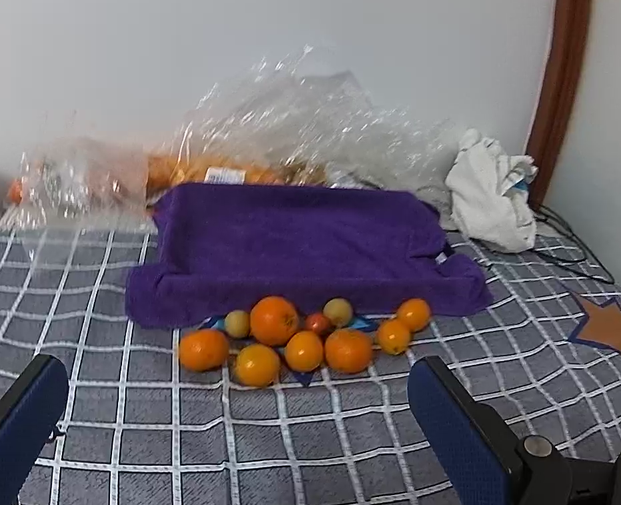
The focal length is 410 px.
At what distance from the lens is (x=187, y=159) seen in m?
0.57

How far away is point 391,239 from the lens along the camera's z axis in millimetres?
530

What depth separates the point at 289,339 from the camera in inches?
13.79

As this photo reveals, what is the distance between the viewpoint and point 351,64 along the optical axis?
61.1 cm

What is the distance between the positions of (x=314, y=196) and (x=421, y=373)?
46.2cm

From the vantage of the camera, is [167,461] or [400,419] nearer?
[167,461]

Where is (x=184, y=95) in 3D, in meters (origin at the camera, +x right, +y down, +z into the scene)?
(-0.187, -0.242, 0.577)

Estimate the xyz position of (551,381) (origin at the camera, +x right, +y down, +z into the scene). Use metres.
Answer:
(0.249, 0.129, 0.351)

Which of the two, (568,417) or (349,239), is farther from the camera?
(349,239)

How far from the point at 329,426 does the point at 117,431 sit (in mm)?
158

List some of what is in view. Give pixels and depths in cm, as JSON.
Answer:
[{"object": "fruits", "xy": [299, 335], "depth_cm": 34.1}]

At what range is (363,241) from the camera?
1.692ft

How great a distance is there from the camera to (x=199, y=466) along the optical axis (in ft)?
0.81

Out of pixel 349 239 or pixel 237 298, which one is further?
pixel 349 239

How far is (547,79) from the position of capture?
2.238 ft

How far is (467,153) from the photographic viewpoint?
61.0 centimetres

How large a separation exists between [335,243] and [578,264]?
414 mm

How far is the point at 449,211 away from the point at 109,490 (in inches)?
22.93
